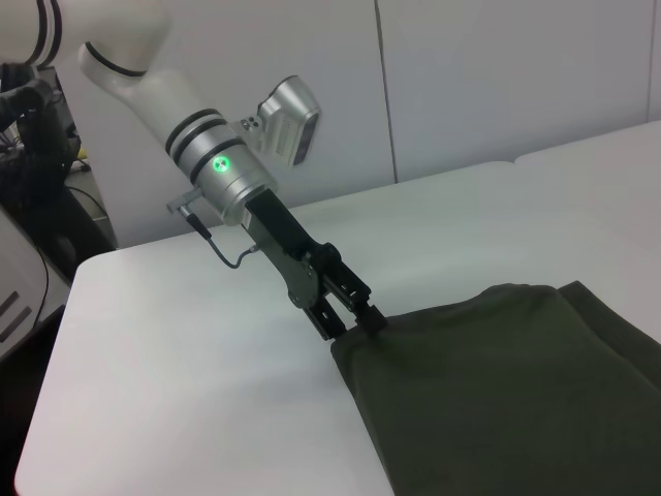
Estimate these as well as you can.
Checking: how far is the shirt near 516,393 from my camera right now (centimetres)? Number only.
46.1
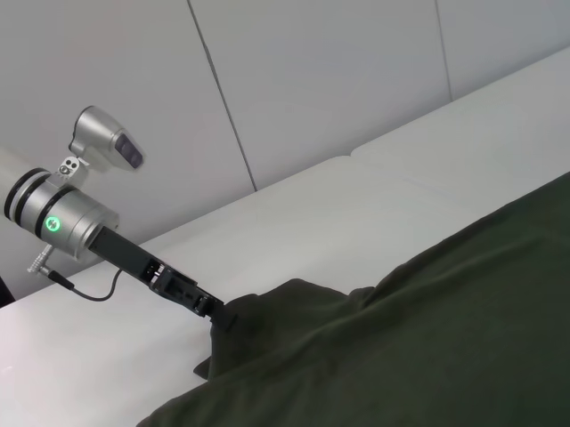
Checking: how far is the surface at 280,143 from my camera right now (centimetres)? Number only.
85.1
